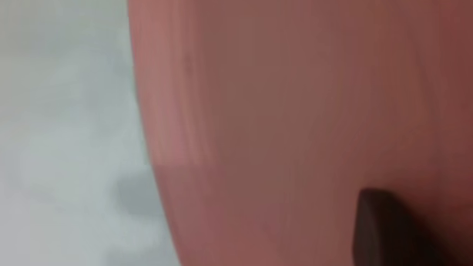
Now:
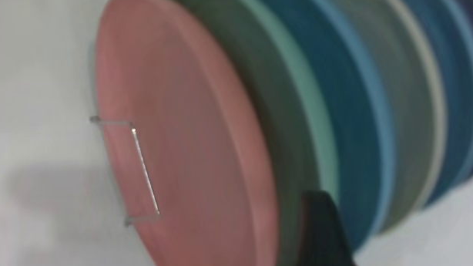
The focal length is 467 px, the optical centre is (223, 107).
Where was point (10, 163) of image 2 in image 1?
[65, 149]
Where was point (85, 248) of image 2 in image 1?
[149, 223]
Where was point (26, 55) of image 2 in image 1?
[64, 44]
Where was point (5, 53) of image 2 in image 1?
[45, 45]
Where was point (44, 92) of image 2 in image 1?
[86, 76]
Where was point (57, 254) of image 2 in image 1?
[123, 231]
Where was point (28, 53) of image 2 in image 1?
[66, 41]
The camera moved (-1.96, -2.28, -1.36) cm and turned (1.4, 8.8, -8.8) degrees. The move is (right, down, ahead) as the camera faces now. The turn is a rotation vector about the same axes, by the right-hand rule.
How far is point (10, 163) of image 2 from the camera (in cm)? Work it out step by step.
Match in image 1: (65, 149)
Lens distortion: small
Without the rotation = (65, 149) rotated by (-1.4, -8.8, 8.8) degrees = (-26, 132)
Shift in x = -26 - 10 = -36 px
Pixels from centre = -26 - 223 = -249 px
Depth = (focal length × move right - pixels from centre × move ahead) / shift = (467 × (-1.96) - (-249) × (-1.36)) / (-36) = (-915.32 - 338.64) / (-36) = -1253.96 / (-36) = 34.8 cm
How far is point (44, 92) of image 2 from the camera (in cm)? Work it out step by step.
Match in image 1: (86, 76)
Lens distortion: small
Without the rotation = (86, 76) rotated by (-1.4, -8.8, 8.8) degrees = (10, 58)
Shift in x = 10 - 44 = -34 px
Pixels from centre = 10 - 223 = -213 px
Depth = (focal length × move right - pixels from centre × move ahead) / shift = (467 × (-1.96) - (-213) × (-1.36)) / (-34) = (-915.32 - 289.68) / (-34) = -1205 / (-34) = 35.4 cm
